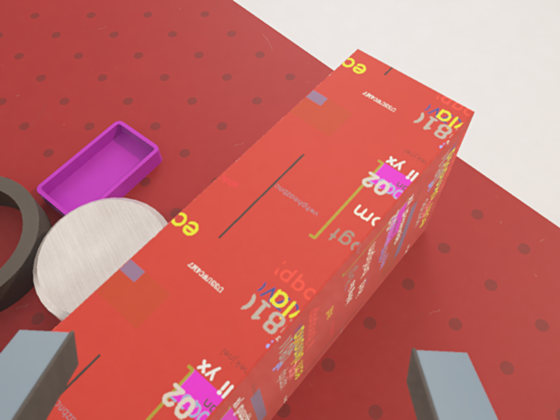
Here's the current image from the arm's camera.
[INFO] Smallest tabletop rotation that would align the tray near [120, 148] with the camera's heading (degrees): 42 deg
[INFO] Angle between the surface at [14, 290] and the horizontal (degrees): 90 deg
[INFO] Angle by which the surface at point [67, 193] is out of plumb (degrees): 90 deg
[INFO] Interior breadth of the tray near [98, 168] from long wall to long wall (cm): 4 centimeters
